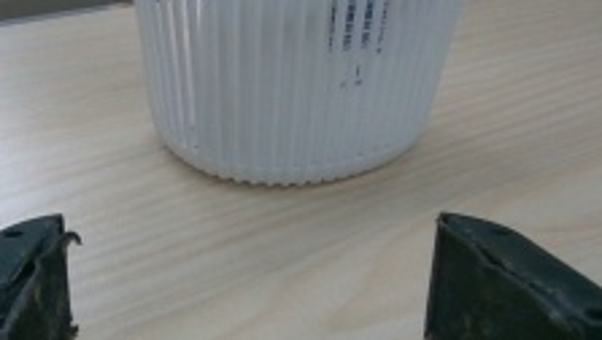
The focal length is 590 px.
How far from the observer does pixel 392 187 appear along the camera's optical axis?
264 mm

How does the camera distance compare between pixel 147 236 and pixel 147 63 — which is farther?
pixel 147 63

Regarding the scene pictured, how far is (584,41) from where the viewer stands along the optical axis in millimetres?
431

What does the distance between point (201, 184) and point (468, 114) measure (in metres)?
0.155

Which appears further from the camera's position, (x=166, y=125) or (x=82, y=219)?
(x=166, y=125)

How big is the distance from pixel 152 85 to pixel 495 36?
272mm

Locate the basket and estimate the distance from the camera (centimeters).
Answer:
[306,63], 21.6 centimeters

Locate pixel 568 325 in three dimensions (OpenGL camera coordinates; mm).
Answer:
(30, -18, -72)

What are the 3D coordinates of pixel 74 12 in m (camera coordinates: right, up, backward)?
(-0.619, 0.433, -1.553)

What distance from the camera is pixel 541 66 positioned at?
39.1 cm

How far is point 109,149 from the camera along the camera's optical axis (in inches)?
10.81

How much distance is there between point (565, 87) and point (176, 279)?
0.867 feet

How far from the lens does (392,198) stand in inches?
10.16

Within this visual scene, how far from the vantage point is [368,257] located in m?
0.225

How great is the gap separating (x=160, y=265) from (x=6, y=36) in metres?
0.284

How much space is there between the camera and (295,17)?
0.677 ft

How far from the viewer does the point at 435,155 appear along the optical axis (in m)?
0.291

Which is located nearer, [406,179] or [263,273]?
[263,273]
